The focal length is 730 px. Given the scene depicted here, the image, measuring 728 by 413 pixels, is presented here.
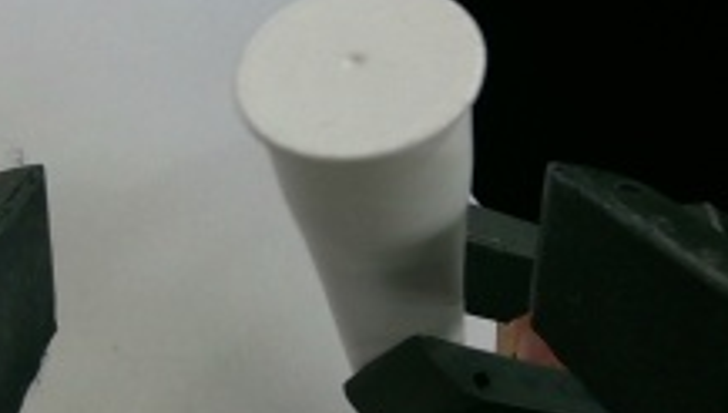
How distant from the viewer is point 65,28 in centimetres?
27.5

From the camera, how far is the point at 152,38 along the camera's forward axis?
1.042 feet

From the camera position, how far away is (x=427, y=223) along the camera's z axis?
0.288 ft

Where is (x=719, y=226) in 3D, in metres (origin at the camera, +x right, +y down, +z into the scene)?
(0.078, 0.004, 0.178)

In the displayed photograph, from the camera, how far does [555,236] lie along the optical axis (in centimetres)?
9.5

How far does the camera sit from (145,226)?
10.09 inches

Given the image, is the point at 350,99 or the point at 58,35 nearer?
the point at 350,99

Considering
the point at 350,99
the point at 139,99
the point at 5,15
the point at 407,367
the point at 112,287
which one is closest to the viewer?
the point at 350,99

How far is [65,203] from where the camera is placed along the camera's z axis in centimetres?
23.2

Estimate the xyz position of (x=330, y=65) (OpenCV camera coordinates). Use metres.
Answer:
(-0.004, -0.016, 0.081)

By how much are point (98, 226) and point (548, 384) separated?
165mm

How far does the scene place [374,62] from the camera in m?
0.08

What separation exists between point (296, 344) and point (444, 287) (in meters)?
0.19

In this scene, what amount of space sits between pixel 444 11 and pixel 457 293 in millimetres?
48

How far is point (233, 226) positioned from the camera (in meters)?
0.29

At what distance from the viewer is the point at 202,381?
0.791ft

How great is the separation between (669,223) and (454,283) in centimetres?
3.4

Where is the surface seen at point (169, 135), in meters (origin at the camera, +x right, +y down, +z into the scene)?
(-0.080, -0.029, 0.292)

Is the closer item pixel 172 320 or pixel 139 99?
pixel 172 320

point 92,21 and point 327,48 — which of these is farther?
point 92,21

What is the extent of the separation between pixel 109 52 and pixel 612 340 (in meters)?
0.25

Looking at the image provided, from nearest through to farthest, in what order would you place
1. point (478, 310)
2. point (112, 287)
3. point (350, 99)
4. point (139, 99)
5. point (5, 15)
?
point (350, 99) < point (478, 310) < point (112, 287) < point (5, 15) < point (139, 99)

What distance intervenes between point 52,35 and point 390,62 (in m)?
0.23
